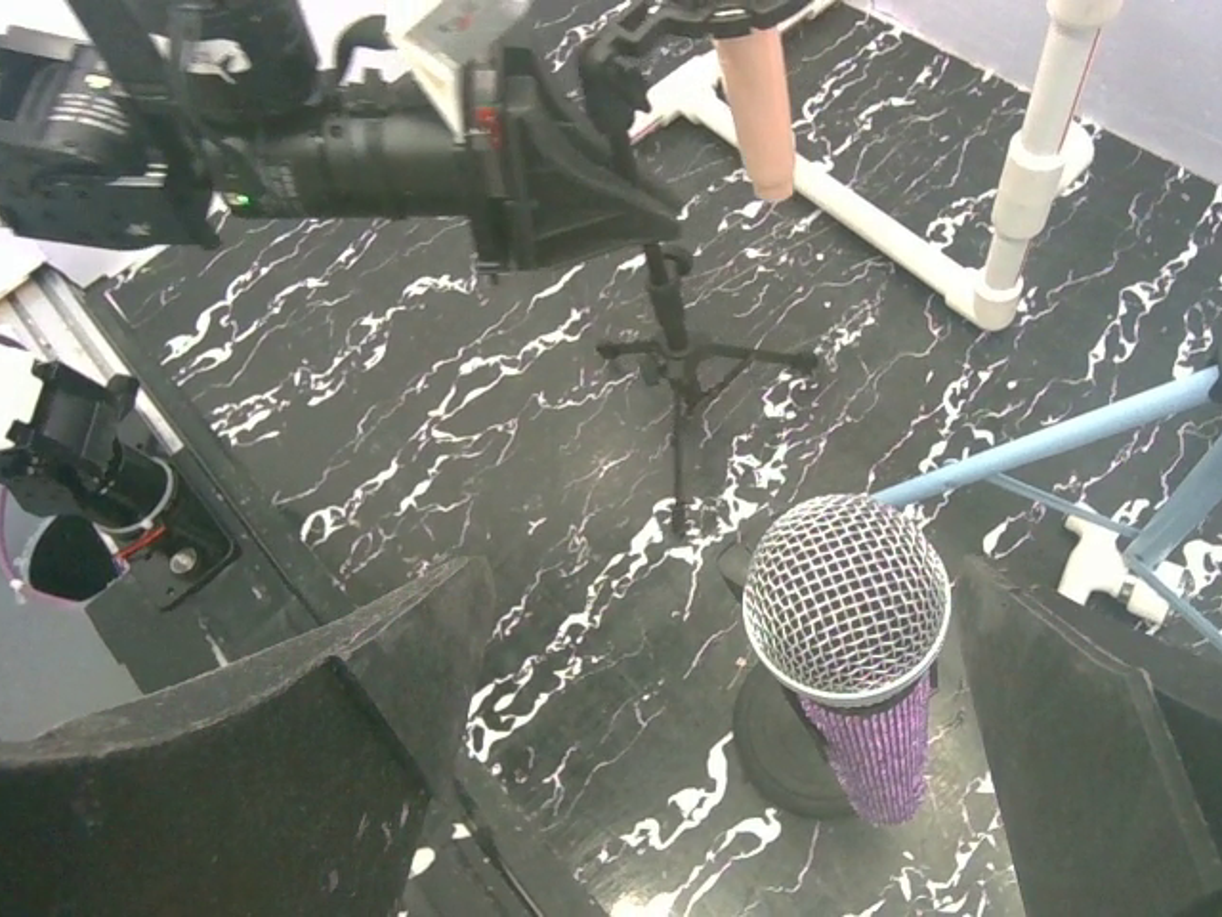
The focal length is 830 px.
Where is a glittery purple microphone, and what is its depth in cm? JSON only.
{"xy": [846, 597], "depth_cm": 18.5}
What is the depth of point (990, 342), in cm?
62.5
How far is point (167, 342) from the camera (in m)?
0.73
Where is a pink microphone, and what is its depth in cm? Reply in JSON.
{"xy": [751, 52], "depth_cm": 40.0}
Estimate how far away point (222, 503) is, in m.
0.65
